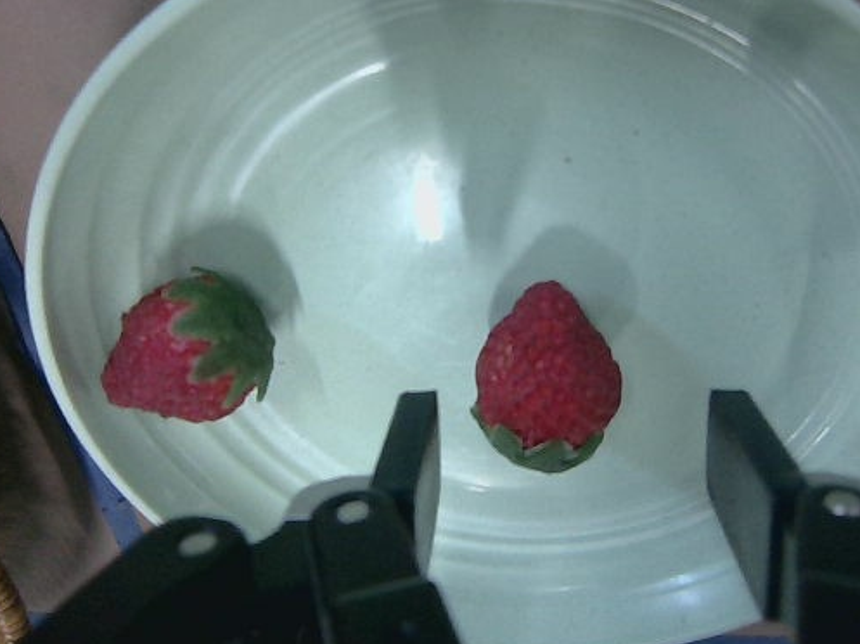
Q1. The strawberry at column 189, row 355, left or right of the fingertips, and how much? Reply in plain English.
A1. Centering the tool tip on the strawberry at column 189, row 355 calls for a sideways translation of 0.077 meters left.

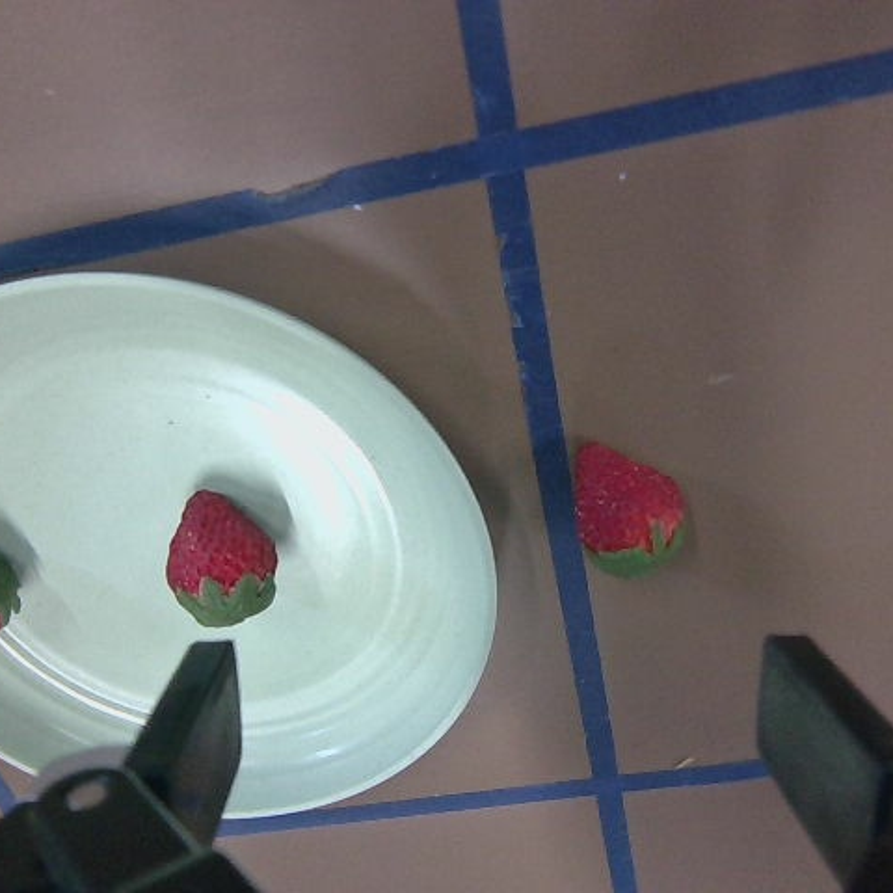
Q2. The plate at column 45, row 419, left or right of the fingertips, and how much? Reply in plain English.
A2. Centering the tool tip on the plate at column 45, row 419 calls for a sideways translation of 0.126 meters left.

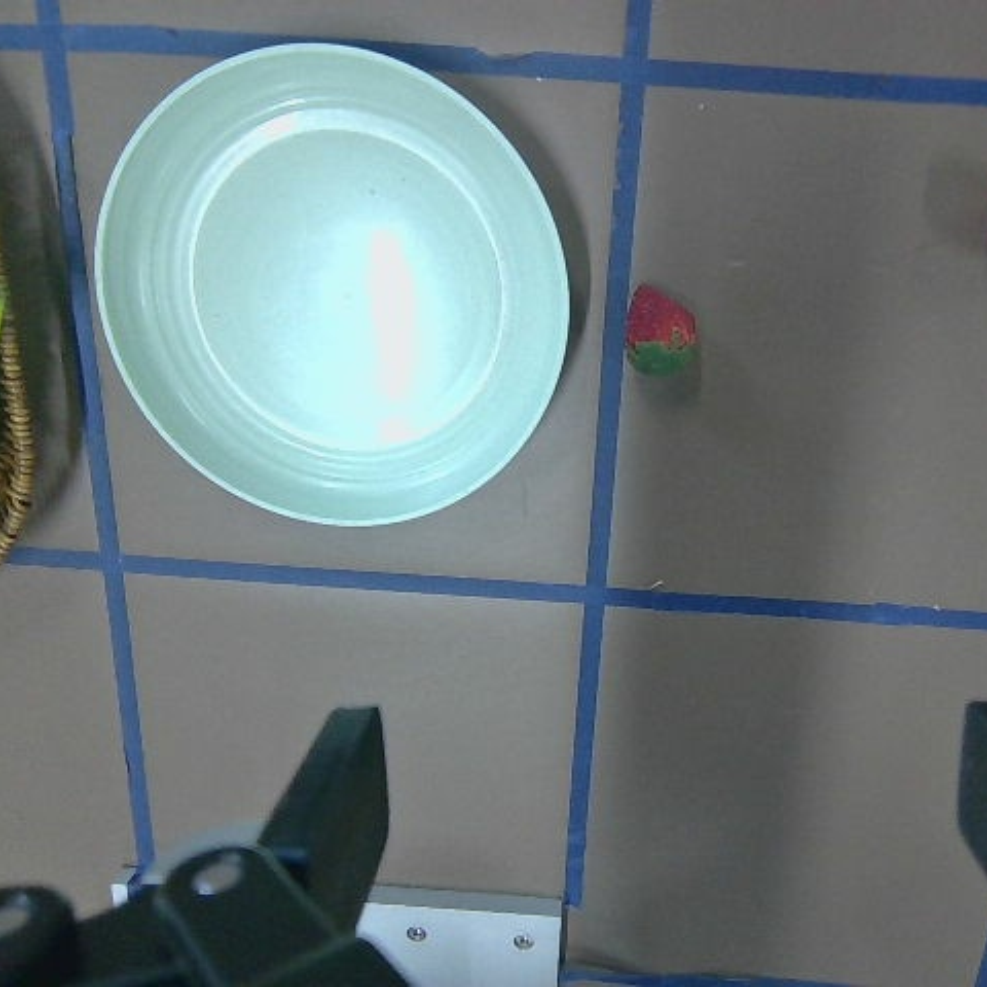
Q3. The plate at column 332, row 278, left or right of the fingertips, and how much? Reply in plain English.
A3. Centering the tool tip on the plate at column 332, row 278 calls for a sideways translation of 0.134 meters left.

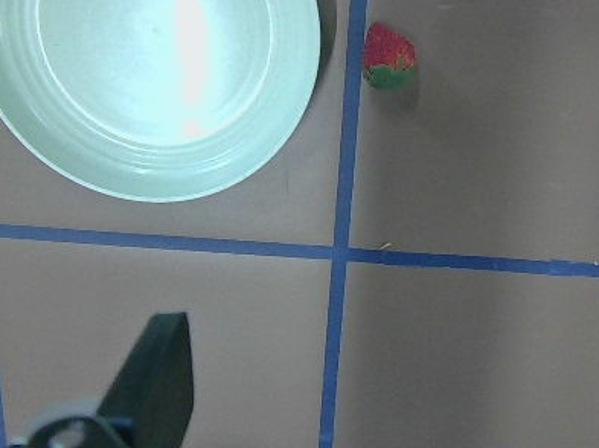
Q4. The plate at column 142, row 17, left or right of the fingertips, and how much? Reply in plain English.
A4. Centering the tool tip on the plate at column 142, row 17 calls for a sideways translation of 0.138 meters left.

